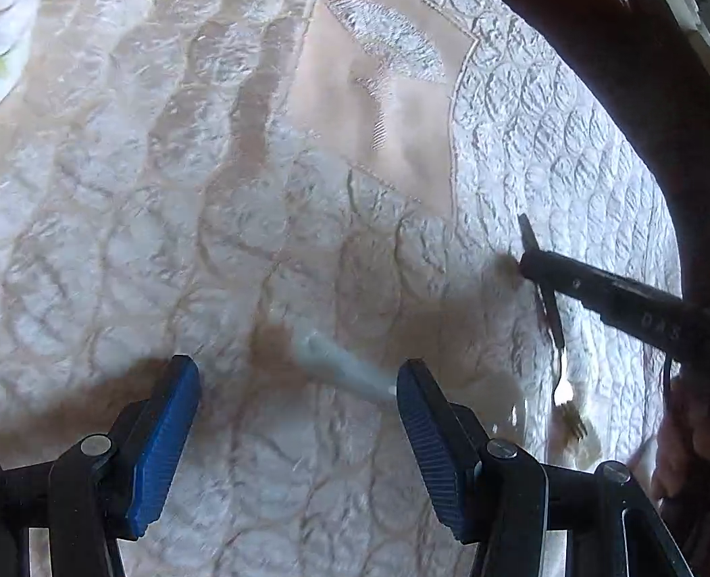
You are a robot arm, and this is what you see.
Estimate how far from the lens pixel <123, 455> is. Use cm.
7.1 cm
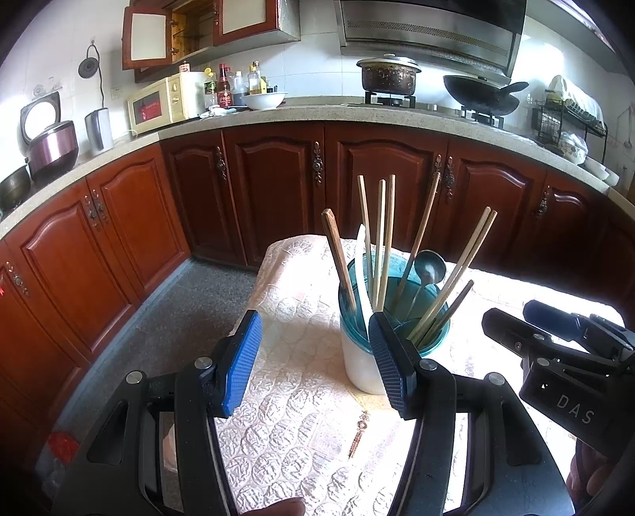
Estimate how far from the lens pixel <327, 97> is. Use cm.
108.0 cm
